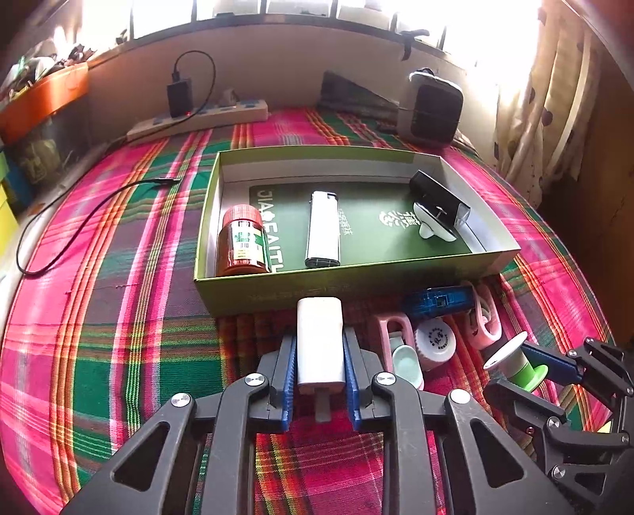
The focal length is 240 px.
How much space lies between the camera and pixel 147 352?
11.0cm

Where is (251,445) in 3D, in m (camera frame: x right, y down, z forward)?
(-0.019, 0.051, 0.055)

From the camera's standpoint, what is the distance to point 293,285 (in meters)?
0.118

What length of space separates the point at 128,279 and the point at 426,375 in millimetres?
207

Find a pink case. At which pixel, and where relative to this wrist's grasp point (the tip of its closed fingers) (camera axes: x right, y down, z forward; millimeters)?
(396, 349), offset (38, 3, -23)

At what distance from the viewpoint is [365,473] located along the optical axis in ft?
0.280

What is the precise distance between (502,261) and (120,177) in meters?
0.424

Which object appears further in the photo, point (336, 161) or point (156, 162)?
point (156, 162)

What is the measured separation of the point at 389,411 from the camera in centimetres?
6.6

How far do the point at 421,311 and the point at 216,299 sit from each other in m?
0.104

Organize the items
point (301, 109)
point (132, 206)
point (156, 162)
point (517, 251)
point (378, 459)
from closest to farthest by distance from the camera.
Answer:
point (378, 459), point (517, 251), point (132, 206), point (156, 162), point (301, 109)

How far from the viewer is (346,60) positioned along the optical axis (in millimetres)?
364

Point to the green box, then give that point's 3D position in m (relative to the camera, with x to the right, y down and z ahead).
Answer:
[277, 291], at (-0.020, 0.011, 0.120)

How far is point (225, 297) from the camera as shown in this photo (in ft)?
0.377

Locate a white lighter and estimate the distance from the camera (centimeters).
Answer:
(323,227), 16.9 centimeters

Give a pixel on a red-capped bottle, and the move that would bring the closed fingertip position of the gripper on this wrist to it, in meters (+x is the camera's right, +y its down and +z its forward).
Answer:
(243, 247), offset (-0.038, -0.046, -0.009)

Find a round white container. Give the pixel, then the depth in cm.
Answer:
(434, 344), 11.5 cm

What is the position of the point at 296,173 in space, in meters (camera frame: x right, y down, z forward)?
(-0.019, -0.091, 0.220)

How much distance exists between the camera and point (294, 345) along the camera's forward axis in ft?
0.331

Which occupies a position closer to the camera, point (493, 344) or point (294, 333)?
point (294, 333)

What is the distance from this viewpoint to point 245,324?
0.428ft

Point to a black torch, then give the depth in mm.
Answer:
(438,200), 203 mm
